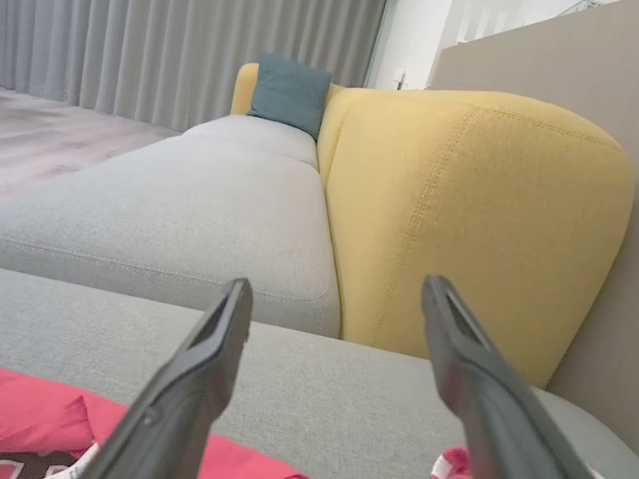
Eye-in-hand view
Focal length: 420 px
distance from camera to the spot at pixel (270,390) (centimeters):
34
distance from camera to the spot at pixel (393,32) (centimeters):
278
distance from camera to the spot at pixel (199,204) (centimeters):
76
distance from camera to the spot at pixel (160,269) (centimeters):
59
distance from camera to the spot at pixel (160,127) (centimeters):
360
